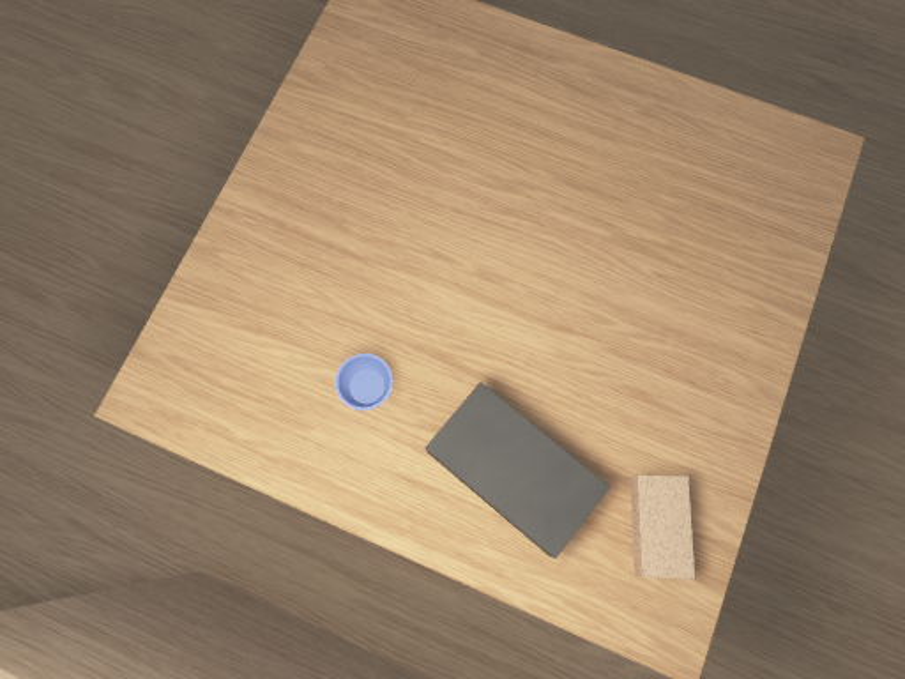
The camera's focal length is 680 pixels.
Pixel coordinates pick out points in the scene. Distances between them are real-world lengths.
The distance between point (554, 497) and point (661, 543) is 6.8 inches.
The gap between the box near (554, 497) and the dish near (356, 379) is 3.8 inches.
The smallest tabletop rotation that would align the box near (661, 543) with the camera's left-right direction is 89 degrees.
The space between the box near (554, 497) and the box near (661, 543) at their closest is 1.9 inches.
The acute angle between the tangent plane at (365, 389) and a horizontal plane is 0 degrees.
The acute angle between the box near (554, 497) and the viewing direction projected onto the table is 49 degrees.
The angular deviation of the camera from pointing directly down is 15 degrees.
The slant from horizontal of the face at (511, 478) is 0 degrees.
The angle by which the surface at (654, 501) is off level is 0 degrees.
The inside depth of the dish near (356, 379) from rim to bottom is 1.5 inches.
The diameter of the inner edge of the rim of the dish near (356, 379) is 3.2 inches.
